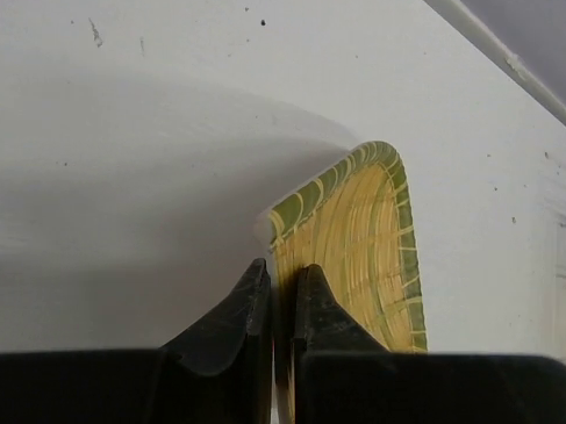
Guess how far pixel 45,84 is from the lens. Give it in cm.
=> 17.0 centimetres.
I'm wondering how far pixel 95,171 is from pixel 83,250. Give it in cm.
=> 3.1 centimetres.
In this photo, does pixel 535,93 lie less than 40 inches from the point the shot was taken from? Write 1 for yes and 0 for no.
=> 1
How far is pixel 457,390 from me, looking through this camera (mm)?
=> 31 millimetres.
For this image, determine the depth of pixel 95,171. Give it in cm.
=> 18.0 centimetres.
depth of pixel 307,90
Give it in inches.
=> 10.0 inches.
